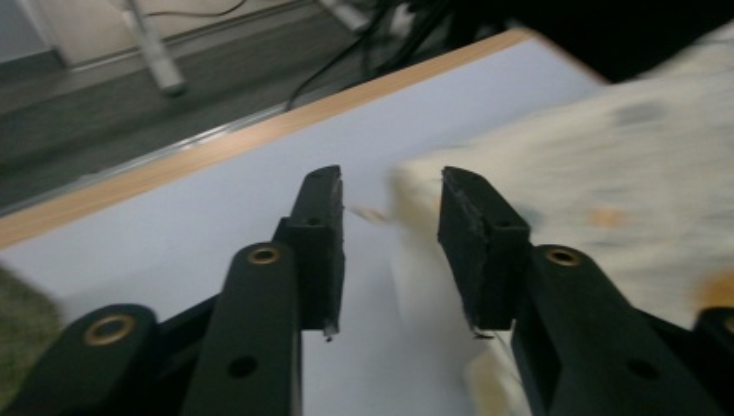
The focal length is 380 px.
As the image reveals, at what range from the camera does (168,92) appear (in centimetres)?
123.6

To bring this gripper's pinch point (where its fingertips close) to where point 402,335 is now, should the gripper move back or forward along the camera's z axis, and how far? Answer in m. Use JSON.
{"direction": "forward", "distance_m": 0.116}

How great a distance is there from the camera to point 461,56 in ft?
1.308

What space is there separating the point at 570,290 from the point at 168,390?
7.0 centimetres

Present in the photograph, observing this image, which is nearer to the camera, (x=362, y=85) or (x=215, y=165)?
(x=215, y=165)

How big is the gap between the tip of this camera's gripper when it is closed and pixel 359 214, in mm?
163

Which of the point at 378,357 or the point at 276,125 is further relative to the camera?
the point at 276,125

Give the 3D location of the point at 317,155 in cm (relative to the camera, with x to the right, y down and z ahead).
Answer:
(-3.8, -4.2, 30.4)

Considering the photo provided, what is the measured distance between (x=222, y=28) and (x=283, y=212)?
1521 millimetres

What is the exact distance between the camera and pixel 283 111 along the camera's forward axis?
4.183ft

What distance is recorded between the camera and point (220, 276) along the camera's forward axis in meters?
0.240

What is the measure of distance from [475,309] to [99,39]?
173.9 centimetres

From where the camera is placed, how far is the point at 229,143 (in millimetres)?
305

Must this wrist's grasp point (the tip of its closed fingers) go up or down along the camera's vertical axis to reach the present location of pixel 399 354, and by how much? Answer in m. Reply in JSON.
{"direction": "down", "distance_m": 0.080}

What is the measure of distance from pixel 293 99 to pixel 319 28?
47.1 centimetres

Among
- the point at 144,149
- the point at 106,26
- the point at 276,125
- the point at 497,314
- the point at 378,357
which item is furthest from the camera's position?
the point at 106,26

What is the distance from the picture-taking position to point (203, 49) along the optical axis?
55.99 inches

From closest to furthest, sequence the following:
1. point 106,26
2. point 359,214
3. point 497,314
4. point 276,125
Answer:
point 497,314
point 359,214
point 276,125
point 106,26

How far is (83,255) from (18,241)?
43 mm

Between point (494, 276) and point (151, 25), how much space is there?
1.715 m

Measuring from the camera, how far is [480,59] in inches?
15.38

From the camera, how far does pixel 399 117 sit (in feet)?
1.095

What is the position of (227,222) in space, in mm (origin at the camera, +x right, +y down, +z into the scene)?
(-96, 11, 262)

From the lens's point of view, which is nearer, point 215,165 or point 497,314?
point 497,314

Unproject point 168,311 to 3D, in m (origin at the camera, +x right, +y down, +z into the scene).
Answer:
(-0.118, 0.063, 0.224)

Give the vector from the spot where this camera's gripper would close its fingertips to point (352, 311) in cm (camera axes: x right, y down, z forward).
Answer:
(-1.9, 5.8, 12.2)

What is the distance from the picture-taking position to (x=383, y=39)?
5.040 feet
